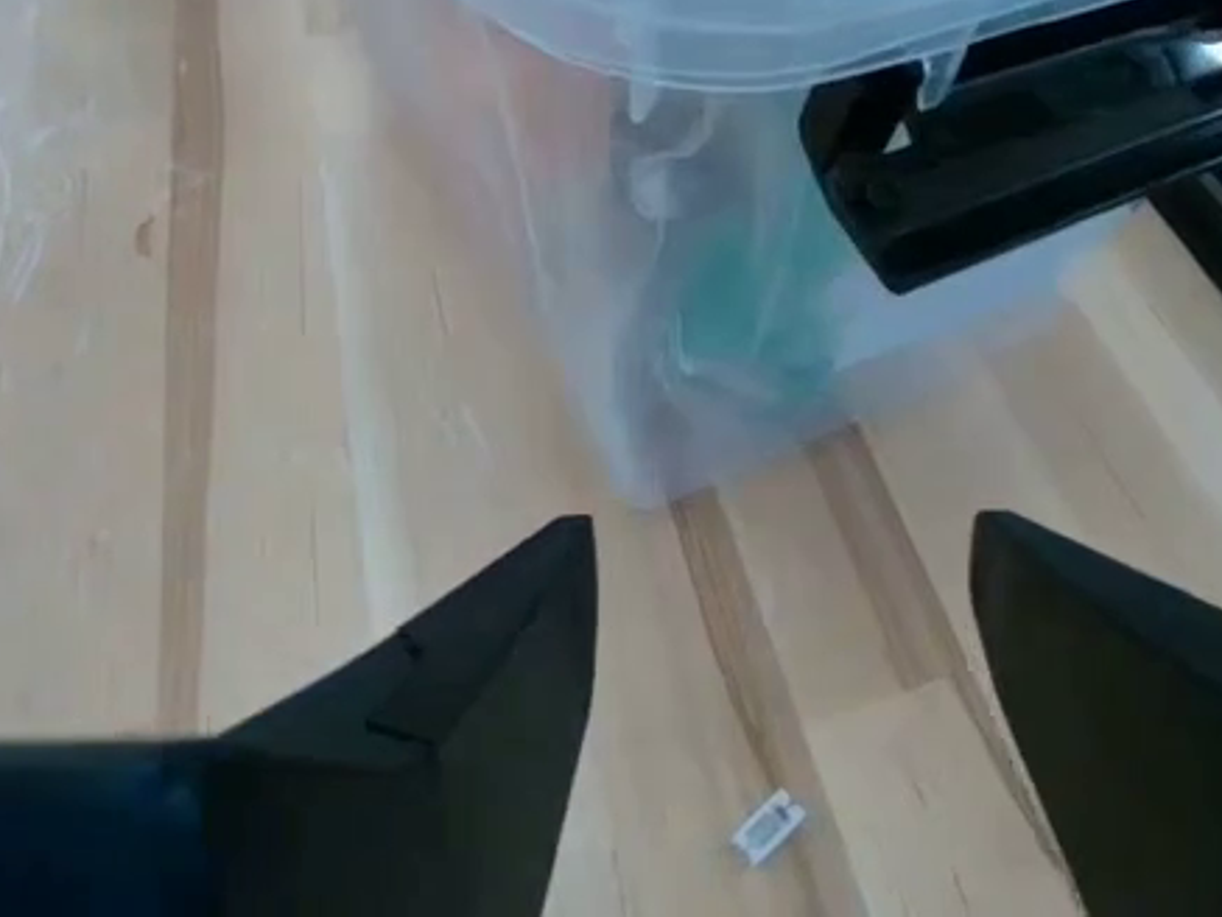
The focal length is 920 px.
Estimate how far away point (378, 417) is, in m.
0.239
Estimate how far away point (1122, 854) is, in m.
0.077
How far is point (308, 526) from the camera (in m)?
0.220
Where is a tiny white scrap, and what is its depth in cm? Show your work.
Position in the image: (764, 826)
Endpoints: (743, 853), (796, 800)
Size in the image = √((796 - 743)² + (853 - 800)²) = 75 px
True size ≈ 1.6 cm
Distance from the camera = focal length × true size / size in the image = 920 × 1.6 / 75 = 19.6 cm
